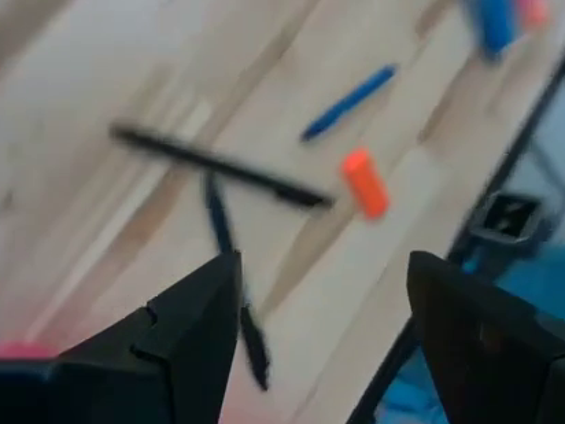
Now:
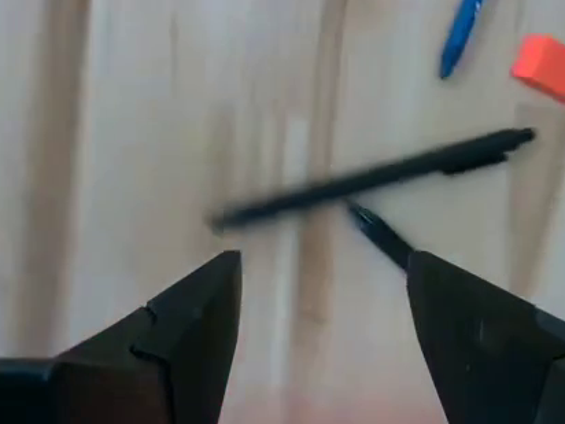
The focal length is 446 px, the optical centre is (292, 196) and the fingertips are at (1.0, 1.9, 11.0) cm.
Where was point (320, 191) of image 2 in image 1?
[194, 156]
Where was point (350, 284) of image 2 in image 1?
[175, 228]
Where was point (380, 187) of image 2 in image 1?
[234, 177]
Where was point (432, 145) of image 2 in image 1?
[275, 175]
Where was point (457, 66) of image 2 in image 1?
[314, 138]
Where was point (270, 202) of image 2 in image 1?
[159, 142]
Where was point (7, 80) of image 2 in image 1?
out of view
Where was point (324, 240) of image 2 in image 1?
[177, 189]
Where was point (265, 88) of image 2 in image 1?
[200, 72]
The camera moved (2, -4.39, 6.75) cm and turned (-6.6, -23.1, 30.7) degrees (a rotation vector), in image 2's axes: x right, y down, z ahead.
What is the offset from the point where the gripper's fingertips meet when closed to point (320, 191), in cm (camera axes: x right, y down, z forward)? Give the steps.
Same point in image 1: (194, 156)
Lens distortion: small
With the camera's turn undone = (194, 156) rotated by (6.6, 23.1, -30.7) degrees = (347, 115)
Parallax in y = 115 - 191 = -76 px
Pixels from centre = 115 - 196 = -81 px
Depth = (focal length · move down - pixels from centre · move ahead) / parallax = (446 · (-4.39) - (-81) · 6.75) / (-76) = (-1957.94 - (-546.75)) / (-76) = -1411.19 / (-76) = 18.6 cm
Right of the camera = (x - centre x) · depth / focal length = (320 - 292) · 18.6 / 446 = 1.2 cm
Down from the camera = (y - centre y) · depth / focal length = (191 - 196) · 18.6 / 446 = -0.2 cm
Offset = (right, down, depth) - fingertips = (1.2, -0.2, 18.6) - (1.0, 1.9, 11.0) = (0.2, -2.1, 7.6) cm
If I closed now, would that point be between the fingertips? no
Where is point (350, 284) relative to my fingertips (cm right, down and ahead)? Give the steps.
Same point in image 1: (175, 228)
Lens distortion: small
With the camera's turn undone = (175, 228) rotated by (6.6, 23.1, -30.7) degrees = (368, 185)
Parallax in y = 185 - 284 = -99 px
Pixels from centre = 185 - 196 = -11 px
Depth = (focal length · move down - pixels from centre · move ahead) / parallax = (446 · (-4.39) - (-11) · 6.75) / (-99) = (-1957.94 - (-74.25)) / (-99) = -1883.69 / (-99) = 19.0 cm
Right of the camera = (x - centre x) · depth / focal length = (350 - 292) · 19.0 / 446 = 2.5 cm
Down from the camera = (y - centre y) · depth / focal length = (284 - 196) · 19.0 / 446 = 3.7 cm
Offset = (right, down, depth) - fingertips = (2.5, 3.7, 19.0) - (1.0, 1.9, 11.0) = (1.5, 1.8, 8.0) cm
If I closed now, would that point be between the fingertips? no
